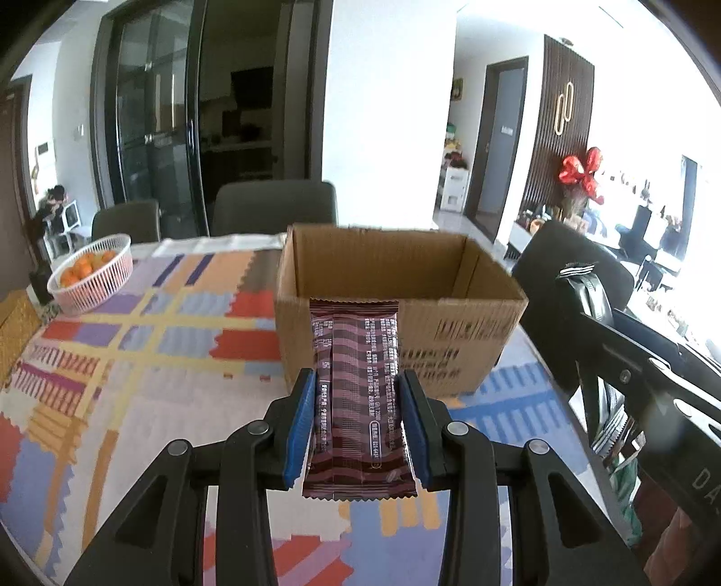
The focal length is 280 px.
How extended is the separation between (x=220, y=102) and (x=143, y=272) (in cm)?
346.9

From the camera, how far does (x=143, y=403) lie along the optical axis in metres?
0.260

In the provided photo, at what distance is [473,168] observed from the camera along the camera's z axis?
2988mm

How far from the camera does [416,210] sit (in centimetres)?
141.2

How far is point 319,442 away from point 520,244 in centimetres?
254.3

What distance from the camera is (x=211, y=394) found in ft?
0.964

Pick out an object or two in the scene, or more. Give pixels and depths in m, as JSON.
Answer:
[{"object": "maroon snack packet", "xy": [358, 397], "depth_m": 0.116}, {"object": "open cardboard box", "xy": [451, 343], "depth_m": 0.248}, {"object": "colourful patterned cloth", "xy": [135, 343], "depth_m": 0.337}]

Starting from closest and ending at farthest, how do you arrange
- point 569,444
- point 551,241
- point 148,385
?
point 569,444, point 148,385, point 551,241

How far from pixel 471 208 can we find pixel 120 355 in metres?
3.789

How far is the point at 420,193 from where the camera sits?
1.350 m

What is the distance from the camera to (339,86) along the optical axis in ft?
3.235

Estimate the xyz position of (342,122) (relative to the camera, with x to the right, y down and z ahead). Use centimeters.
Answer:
(-6.9, -86.8, 110.2)

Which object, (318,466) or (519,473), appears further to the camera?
(318,466)

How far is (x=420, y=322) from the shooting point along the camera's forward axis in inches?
8.94

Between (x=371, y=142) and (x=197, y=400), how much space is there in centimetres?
130.0

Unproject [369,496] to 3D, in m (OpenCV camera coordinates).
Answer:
(0.005, 0.078, 0.095)

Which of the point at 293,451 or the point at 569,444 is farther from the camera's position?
the point at 569,444

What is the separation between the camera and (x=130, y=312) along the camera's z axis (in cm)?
39.1
